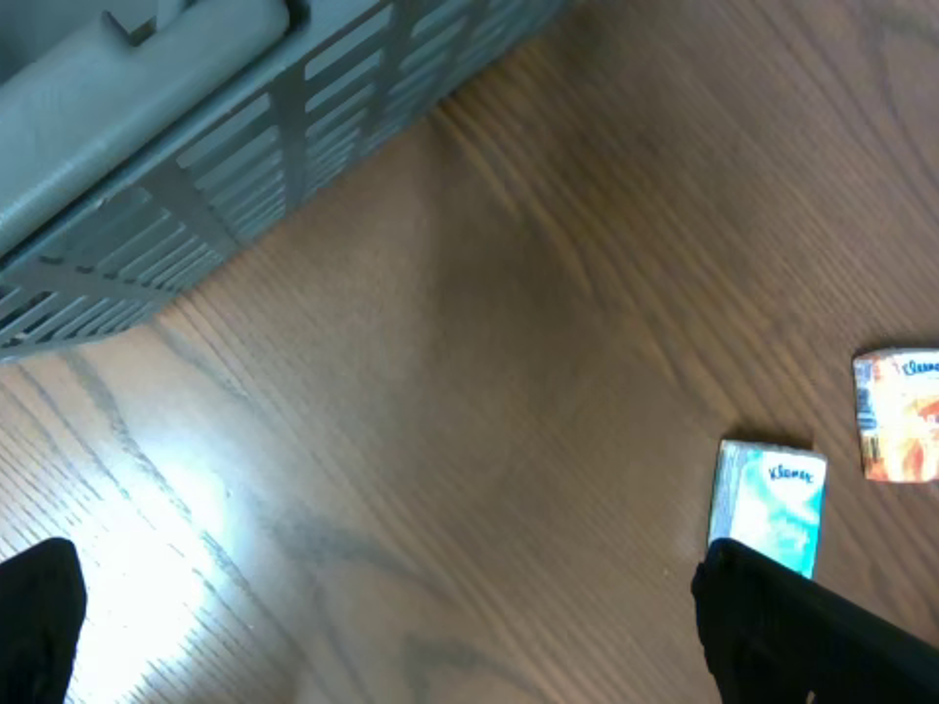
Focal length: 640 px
Q1. Along the approach axis only, how far from the fingertips to the snack bag near (912, 380) (mm)?
A1. 242 mm.

Q2. am i left of the snack bag near (912, 380)
(yes/no)
A2. Yes.

